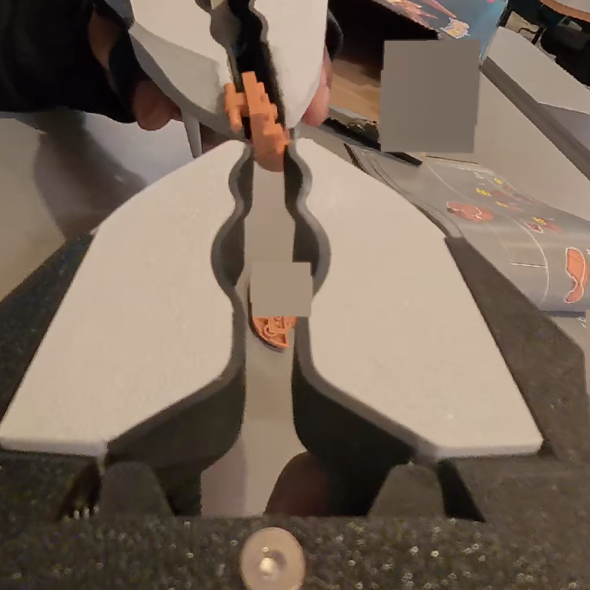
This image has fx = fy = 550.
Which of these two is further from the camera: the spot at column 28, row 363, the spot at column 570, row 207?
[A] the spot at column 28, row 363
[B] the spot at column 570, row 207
B
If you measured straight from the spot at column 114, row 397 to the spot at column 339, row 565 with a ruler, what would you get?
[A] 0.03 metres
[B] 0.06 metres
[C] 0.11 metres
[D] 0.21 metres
A
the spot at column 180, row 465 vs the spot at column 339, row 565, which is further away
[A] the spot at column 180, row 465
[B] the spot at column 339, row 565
A
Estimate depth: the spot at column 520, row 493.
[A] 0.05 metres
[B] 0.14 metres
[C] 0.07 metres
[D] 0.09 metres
C
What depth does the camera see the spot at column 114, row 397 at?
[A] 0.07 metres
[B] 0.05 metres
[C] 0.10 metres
A
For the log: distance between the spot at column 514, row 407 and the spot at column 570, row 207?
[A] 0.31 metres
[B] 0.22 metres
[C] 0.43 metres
C
